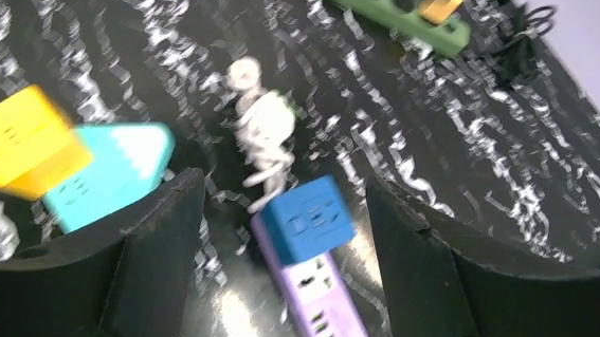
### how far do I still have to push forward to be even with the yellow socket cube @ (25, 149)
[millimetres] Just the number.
105

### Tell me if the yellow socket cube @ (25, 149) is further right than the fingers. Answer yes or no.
no

